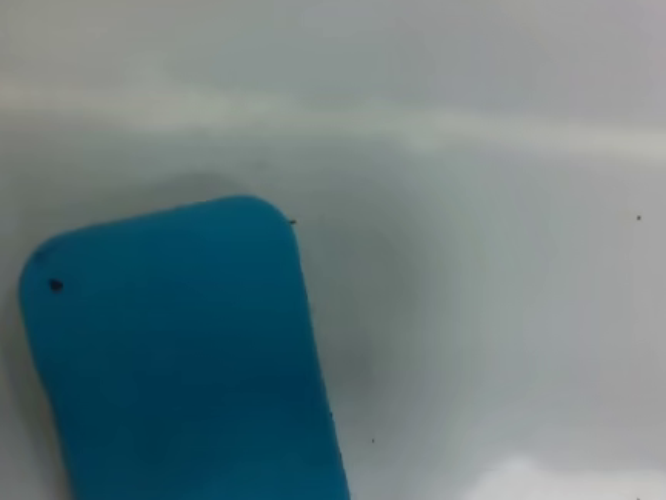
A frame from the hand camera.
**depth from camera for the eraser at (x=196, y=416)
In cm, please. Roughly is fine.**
17 cm

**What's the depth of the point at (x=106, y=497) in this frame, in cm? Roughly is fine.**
17 cm

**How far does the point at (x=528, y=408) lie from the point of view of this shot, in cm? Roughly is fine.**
18 cm

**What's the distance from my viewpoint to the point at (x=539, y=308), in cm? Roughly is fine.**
19 cm

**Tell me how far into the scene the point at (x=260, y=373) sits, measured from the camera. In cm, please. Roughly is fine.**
17 cm

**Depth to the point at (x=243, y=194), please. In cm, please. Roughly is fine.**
18 cm

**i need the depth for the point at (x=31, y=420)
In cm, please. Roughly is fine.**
17 cm

